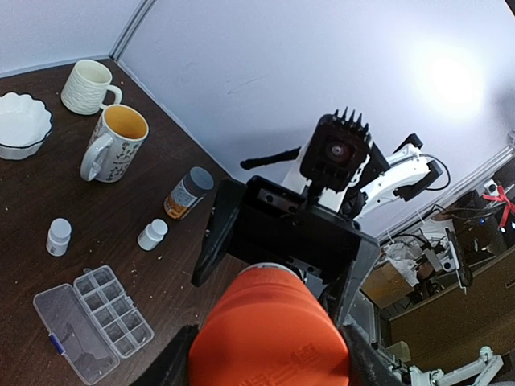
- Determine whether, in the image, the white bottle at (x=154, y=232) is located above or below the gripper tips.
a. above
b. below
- a.
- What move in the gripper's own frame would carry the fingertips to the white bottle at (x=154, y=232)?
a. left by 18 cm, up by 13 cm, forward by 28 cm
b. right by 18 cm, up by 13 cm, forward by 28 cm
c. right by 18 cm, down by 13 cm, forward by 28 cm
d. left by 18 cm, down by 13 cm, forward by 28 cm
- d.
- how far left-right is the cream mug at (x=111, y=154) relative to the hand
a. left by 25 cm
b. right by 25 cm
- a.
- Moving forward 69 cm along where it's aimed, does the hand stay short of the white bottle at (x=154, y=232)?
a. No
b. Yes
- a.
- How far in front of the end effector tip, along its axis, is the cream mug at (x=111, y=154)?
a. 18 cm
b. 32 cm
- b.
